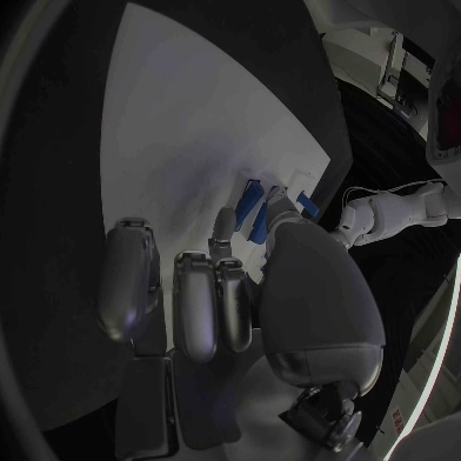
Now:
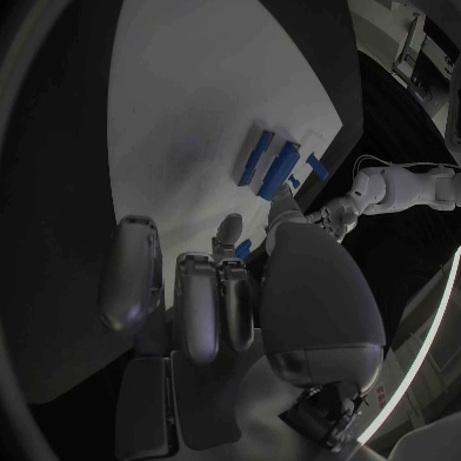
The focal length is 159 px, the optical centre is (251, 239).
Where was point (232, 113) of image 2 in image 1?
[217, 166]
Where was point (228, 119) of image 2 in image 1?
[214, 172]
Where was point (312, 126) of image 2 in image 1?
[298, 166]
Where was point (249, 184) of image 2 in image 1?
[240, 229]
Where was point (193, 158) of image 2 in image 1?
[183, 210]
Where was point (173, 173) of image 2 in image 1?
[165, 225]
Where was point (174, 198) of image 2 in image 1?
[168, 247]
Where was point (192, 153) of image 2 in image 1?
[182, 206]
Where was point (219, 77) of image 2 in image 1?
[202, 135]
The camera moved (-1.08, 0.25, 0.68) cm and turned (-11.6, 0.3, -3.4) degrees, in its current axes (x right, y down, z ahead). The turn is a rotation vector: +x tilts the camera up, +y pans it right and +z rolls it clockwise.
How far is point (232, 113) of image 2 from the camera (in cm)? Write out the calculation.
Same point in image 1: (217, 166)
Lens distortion: too large to triangulate
Depth ≈ 10.6 cm
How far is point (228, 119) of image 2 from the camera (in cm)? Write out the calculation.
Same point in image 1: (214, 172)
Lens distortion: too large to triangulate
Depth ≈ 10.7 cm
